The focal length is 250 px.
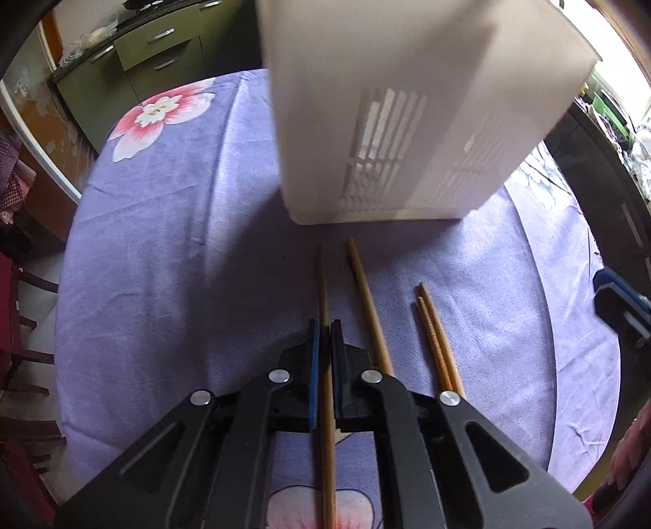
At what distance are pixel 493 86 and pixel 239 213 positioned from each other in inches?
6.15

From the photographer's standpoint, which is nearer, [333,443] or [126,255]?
[333,443]

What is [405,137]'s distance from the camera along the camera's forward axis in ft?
0.290

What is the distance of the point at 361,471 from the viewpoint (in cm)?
10.3

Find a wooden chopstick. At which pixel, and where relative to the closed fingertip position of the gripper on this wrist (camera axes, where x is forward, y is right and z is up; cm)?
[323,285], offset (1.0, 0.0, 2.5)

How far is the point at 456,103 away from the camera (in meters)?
0.069

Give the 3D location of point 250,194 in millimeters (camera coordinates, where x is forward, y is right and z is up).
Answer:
(161, -50, 49)

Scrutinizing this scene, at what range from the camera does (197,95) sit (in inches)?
8.45

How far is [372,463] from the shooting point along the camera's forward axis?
10.5cm

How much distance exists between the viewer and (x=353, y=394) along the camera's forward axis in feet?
0.243

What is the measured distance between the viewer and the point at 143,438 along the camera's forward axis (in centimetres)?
4.3

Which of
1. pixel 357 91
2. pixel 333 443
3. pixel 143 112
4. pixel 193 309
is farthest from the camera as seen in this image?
pixel 143 112

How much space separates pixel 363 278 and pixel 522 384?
144 millimetres

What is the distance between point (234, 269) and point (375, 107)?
0.373ft

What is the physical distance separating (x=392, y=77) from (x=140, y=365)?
0.189 metres

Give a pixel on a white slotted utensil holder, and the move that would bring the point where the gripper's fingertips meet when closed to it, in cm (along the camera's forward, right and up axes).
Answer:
(390, 121), offset (-5.0, 2.5, 8.9)

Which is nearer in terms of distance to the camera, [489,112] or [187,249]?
[489,112]

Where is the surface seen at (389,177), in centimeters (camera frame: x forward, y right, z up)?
(11.4, 3.2, 4.4)

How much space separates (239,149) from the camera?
6.98 inches
